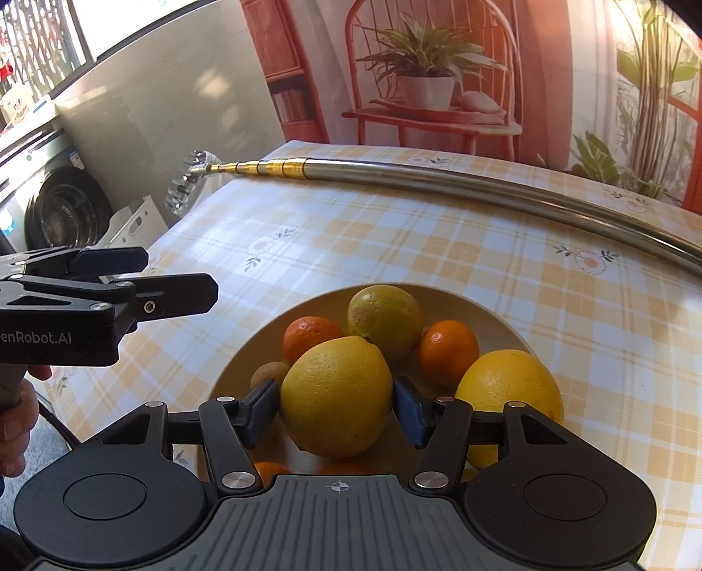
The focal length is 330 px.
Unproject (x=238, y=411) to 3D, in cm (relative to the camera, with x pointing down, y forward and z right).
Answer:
(3.3, 9.8, -3.1)

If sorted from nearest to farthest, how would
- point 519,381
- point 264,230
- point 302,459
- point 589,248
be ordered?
point 519,381 < point 302,459 < point 589,248 < point 264,230

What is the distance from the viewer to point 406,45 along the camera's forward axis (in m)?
0.533

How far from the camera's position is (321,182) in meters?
0.405

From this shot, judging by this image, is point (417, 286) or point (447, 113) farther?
point (447, 113)

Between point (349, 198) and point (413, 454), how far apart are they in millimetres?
289

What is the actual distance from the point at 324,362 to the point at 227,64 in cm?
126.8

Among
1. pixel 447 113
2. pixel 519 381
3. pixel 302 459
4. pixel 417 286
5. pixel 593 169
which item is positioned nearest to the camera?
pixel 519 381

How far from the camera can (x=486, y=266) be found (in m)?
0.244

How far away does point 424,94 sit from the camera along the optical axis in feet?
1.996

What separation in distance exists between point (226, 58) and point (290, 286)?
1138 mm

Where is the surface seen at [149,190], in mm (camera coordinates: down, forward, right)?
(-508, 1205, -817)

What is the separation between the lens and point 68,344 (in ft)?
0.243

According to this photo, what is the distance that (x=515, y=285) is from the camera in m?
0.225

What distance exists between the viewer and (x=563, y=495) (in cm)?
4.4

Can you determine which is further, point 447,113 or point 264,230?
point 447,113

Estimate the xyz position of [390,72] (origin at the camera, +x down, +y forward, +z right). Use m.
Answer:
(-0.542, 0.610, 0.124)

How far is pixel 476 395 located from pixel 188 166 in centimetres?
70.8

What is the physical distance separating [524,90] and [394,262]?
0.545 meters

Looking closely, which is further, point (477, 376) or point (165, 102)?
point (165, 102)

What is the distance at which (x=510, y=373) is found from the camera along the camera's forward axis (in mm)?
125

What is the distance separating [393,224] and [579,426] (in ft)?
0.782

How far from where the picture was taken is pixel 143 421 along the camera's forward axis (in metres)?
0.073
